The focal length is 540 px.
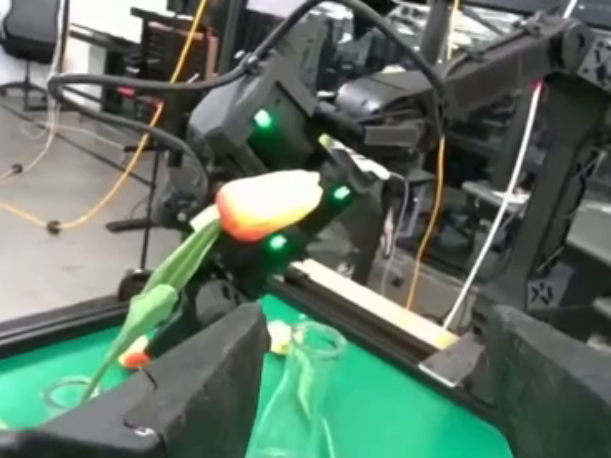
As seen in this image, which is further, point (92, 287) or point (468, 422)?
point (92, 287)

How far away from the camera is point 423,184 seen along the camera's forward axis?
255.3 cm

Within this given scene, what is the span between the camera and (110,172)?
3701mm

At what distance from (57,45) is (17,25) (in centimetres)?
50.0

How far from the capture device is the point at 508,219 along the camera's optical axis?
1112mm

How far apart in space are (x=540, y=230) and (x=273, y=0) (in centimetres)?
308.3

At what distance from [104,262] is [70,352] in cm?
209.4

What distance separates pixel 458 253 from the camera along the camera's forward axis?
3.25m

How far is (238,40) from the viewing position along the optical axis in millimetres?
3739

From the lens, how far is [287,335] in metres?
0.67

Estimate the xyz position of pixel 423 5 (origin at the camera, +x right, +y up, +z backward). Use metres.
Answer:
(0.714, 1.344, -3.267)

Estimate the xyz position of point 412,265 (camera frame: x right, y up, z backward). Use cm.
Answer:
(61.7, -21.4, -310.7)

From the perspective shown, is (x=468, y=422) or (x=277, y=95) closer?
(x=277, y=95)

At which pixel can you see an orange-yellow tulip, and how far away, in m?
(270,204), 0.325 m

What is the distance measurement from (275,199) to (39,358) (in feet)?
1.20

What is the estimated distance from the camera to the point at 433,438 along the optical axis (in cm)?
56.8

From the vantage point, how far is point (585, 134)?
1.633 feet

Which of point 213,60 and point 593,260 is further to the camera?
point 213,60
